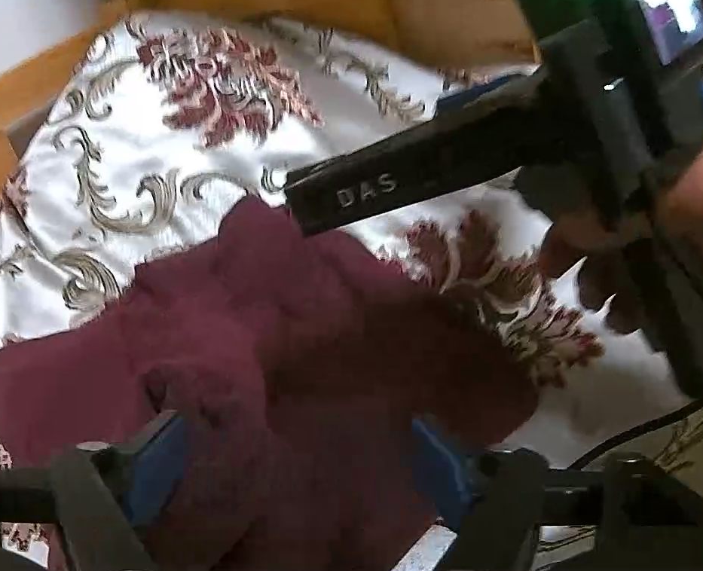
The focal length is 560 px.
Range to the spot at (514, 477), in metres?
0.091 m

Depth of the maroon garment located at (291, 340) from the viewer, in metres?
0.323 m

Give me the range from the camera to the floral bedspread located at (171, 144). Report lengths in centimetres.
45.0 cm

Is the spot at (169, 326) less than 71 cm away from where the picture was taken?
yep

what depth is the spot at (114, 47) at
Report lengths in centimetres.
50.1 cm

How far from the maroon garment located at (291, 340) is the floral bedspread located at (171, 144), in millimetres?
230 mm

